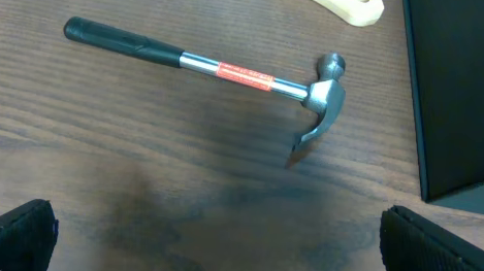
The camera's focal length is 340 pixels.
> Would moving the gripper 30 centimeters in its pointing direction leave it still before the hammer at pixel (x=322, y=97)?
no
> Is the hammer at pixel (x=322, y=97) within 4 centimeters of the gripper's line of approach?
no
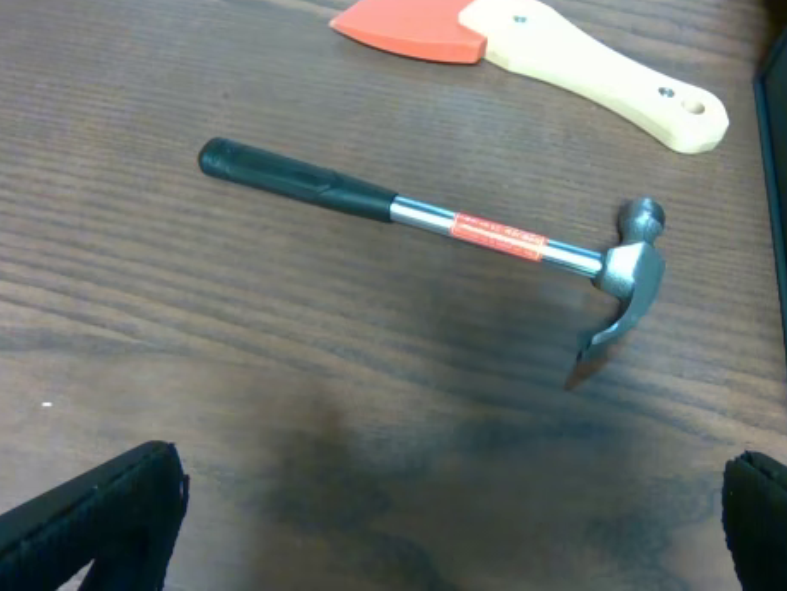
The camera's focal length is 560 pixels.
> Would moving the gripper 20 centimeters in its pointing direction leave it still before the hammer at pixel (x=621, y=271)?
no
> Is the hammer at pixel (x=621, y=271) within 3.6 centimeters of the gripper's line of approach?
no
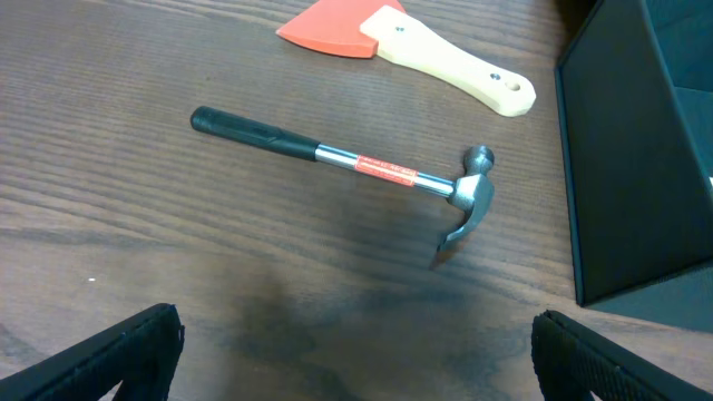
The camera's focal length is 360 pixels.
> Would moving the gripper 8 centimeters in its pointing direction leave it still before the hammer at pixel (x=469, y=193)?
yes
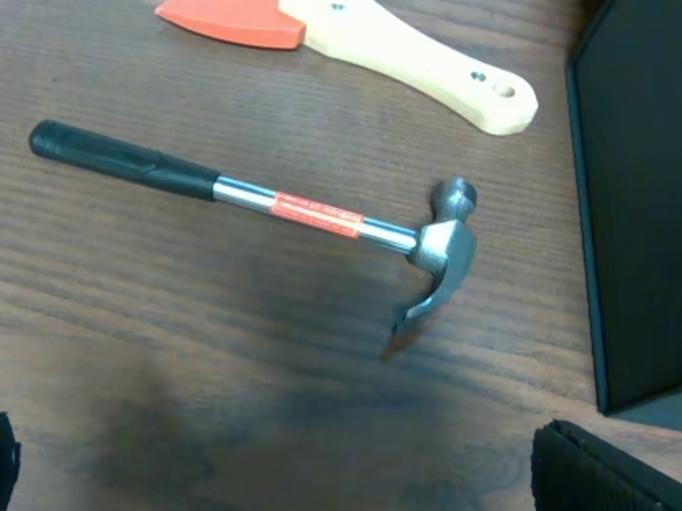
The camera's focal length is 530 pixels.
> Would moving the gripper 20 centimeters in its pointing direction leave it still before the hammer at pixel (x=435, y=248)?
no
